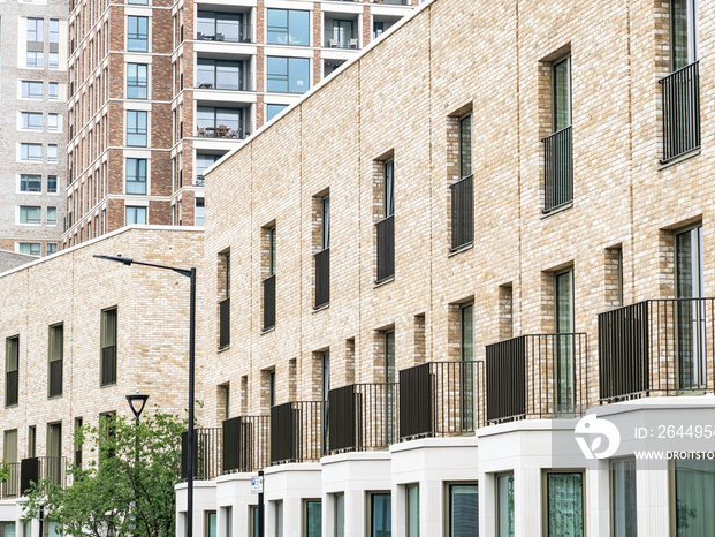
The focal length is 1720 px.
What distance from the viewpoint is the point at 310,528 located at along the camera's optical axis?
35.8 m

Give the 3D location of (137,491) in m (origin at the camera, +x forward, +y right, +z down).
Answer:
(43.76, -5.59, 5.66)

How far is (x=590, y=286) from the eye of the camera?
24.7 meters

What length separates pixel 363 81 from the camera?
34.3 meters

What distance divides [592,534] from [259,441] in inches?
660

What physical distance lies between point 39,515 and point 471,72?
938 inches

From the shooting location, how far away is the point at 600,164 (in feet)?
80.7

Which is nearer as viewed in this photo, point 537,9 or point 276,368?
point 537,9

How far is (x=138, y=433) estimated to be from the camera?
143ft

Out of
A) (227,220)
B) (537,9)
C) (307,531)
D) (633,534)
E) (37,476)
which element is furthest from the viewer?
(37,476)

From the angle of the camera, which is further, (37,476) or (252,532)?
(37,476)

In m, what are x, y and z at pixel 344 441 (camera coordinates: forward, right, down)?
(33.13, -0.24, 3.34)

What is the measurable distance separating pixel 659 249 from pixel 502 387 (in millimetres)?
4486

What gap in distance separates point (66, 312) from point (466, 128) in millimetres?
27250

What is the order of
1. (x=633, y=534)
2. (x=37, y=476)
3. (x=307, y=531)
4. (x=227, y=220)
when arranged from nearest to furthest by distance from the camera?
(x=633, y=534) < (x=307, y=531) < (x=227, y=220) < (x=37, y=476)

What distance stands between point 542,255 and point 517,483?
3.61m

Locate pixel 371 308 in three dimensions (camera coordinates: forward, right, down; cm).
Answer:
(3331, 27, 77)

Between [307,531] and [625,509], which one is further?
[307,531]

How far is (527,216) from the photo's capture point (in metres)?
26.8

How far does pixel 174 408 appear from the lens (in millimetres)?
49757

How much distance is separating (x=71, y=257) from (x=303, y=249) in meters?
19.1

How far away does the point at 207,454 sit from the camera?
42715 mm

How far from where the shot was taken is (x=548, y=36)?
86.6 ft
